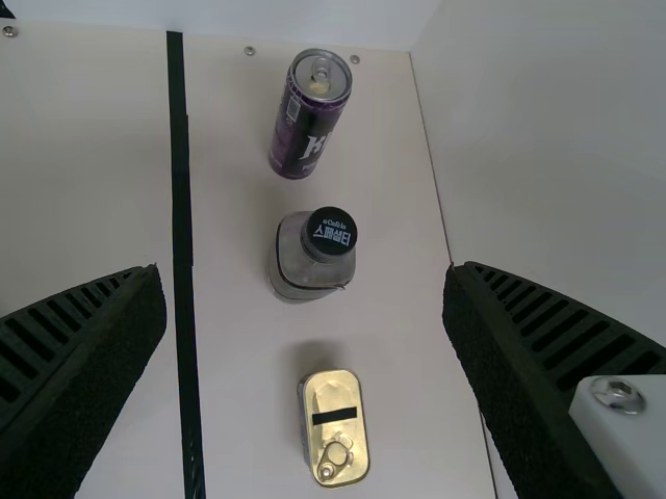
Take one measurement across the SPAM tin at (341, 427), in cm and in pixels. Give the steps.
Actual size ≈ 5.6 cm
Edges: (304, 432), (364, 424)
Size in the image = sqrt((364 - 304)^2 + (432 - 424)^2) = 61 px
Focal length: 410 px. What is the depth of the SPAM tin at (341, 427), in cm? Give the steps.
Distance from the camera = focal length * actual size / size in the image = 410 * 5.6 / 61 = 37.6 cm
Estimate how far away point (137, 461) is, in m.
0.365
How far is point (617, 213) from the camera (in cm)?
30.8
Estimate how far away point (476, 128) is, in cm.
45.6
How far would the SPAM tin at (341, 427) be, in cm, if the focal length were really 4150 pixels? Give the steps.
Distance from the camera = focal length * actual size / size in the image = 4150 * 5.6 / 61 = 381.0 cm
